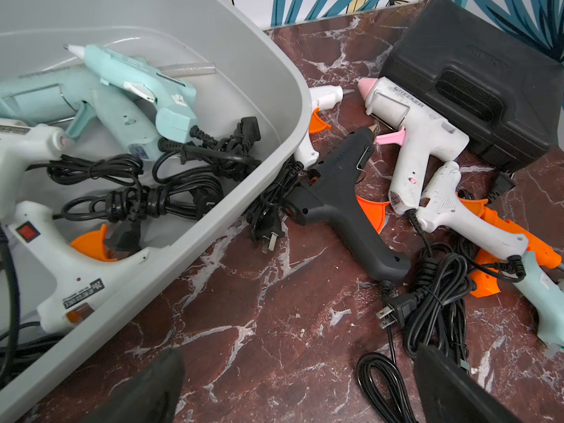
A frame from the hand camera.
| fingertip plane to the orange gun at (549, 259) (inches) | 6.9 |
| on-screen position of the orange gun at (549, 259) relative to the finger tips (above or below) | above |
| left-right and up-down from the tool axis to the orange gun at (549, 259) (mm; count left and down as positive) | (-297, 84) |
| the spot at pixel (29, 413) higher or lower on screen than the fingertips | lower |
